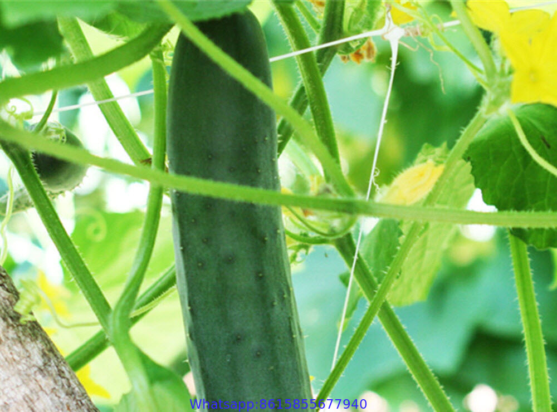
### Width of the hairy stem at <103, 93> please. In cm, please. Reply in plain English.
A gripper closing on the hairy stem at <103, 93> needs an opening of about 0.9 centimeters.

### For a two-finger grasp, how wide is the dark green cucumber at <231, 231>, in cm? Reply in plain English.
The width of the dark green cucumber at <231, 231> is 4.9 centimeters.

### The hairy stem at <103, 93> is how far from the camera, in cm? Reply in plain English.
The camera is separated from the hairy stem at <103, 93> by 51.3 centimeters.

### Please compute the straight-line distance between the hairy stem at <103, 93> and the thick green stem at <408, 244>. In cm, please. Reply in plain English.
Measured point to point, the hairy stem at <103, 93> and the thick green stem at <408, 244> are 16.8 centimeters apart.

